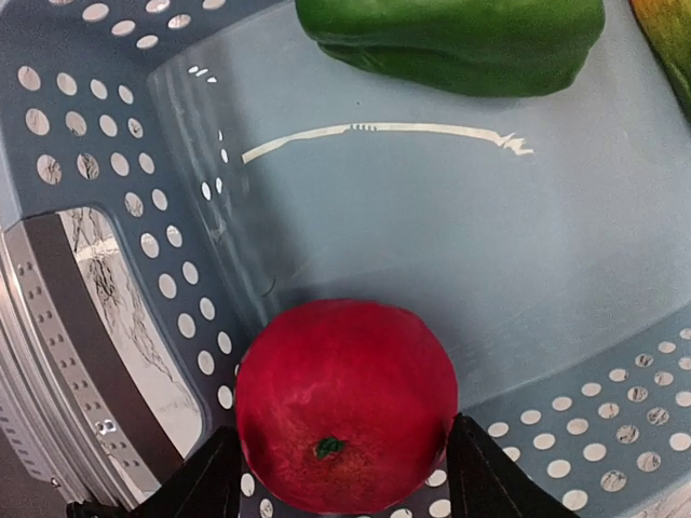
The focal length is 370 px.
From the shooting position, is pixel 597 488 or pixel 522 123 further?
pixel 522 123

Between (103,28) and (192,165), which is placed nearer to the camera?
(103,28)

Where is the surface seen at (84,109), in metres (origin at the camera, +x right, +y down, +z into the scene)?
(-0.079, -0.046, 0.092)

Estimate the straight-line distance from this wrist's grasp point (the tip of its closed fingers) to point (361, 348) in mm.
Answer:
28

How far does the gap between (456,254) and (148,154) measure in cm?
12.1

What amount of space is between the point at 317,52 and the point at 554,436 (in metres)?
0.174

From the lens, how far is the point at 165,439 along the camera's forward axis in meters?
0.092

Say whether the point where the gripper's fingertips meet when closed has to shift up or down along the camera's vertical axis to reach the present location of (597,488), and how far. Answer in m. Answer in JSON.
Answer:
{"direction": "down", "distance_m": 0.025}

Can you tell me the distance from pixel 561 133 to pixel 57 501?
44.6 centimetres

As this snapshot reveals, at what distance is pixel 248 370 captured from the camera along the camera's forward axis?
0.102m

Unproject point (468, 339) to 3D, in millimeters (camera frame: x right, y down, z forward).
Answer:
(55, 35, 147)

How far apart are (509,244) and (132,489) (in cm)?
27.6

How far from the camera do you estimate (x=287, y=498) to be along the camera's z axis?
9.5 cm

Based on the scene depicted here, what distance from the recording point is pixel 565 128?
4.90 inches

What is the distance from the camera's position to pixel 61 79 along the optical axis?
0.082 m

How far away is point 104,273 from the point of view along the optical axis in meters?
0.159

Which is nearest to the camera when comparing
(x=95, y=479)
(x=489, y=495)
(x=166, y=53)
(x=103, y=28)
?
(x=489, y=495)

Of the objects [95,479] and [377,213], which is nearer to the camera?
[377,213]

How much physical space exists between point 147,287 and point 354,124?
92 mm

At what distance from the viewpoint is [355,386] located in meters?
0.089

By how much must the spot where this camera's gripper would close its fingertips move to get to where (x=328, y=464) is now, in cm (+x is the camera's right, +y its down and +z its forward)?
(-0.3, 0.4, -0.4)

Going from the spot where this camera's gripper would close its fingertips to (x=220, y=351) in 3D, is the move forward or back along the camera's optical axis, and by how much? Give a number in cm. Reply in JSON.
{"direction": "forward", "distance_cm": 3.6}

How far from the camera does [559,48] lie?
0.070m

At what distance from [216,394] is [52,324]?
0.062 m

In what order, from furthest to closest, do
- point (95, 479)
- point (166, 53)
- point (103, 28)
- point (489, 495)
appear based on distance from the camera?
point (95, 479) > point (166, 53) > point (103, 28) > point (489, 495)

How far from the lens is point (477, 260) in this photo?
13.9 centimetres

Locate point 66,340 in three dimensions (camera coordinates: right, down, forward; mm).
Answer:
(-69, 21, 76)
